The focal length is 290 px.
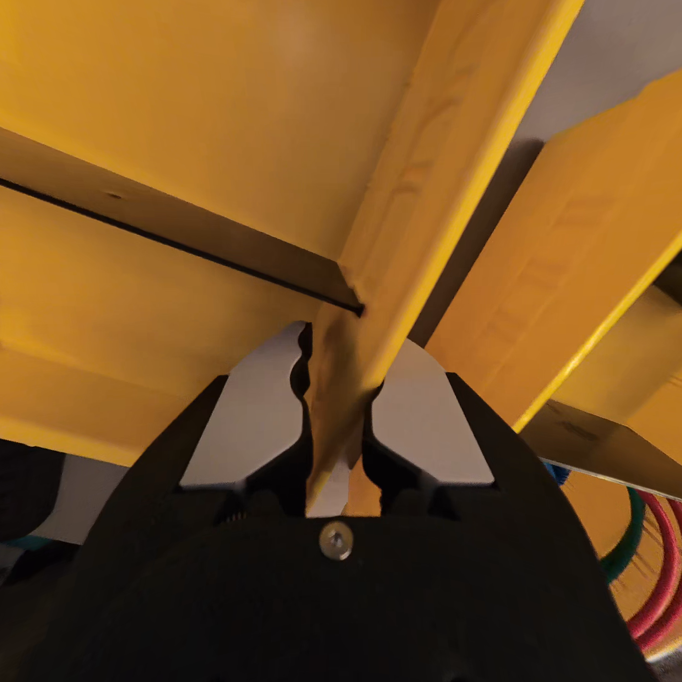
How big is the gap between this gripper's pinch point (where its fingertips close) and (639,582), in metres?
0.28

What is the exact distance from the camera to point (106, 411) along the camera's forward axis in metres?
0.18

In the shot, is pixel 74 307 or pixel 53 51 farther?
pixel 74 307

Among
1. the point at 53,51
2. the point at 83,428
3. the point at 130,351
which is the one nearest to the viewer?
the point at 53,51

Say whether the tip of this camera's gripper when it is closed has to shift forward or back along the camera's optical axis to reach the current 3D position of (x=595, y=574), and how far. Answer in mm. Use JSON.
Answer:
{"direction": "back", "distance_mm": 96}

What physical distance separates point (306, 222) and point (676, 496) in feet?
0.80

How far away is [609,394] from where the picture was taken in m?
0.22

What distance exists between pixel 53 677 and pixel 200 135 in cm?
18.4

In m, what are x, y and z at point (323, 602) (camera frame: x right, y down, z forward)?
(-0.003, 0.039, 0.043)

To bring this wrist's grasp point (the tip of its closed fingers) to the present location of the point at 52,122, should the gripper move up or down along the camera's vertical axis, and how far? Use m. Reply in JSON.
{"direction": "up", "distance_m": 0.098}

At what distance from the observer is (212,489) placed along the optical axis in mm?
62

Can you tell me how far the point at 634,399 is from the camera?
221 mm

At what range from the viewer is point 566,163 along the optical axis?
0.12 metres

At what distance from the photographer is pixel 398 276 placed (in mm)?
86

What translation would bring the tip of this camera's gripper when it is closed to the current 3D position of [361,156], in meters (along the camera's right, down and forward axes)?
(0.012, -0.090, 0.005)

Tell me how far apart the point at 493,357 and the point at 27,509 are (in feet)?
1.20

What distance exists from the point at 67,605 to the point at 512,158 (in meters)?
0.22

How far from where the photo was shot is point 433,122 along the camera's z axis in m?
0.09

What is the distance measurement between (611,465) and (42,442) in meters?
0.32

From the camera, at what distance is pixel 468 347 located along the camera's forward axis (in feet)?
0.46

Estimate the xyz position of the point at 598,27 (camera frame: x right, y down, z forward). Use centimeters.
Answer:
(11.8, -14.4, 13.1)

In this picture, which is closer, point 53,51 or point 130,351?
point 53,51

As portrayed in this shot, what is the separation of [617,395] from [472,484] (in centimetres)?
24.1

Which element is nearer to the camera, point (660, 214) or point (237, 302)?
point (660, 214)

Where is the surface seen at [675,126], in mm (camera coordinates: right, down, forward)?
(92, -59, 79)

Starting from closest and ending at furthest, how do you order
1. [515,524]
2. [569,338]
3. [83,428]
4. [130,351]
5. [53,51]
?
[515,524] → [569,338] → [53,51] → [83,428] → [130,351]

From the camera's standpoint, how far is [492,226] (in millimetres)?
166
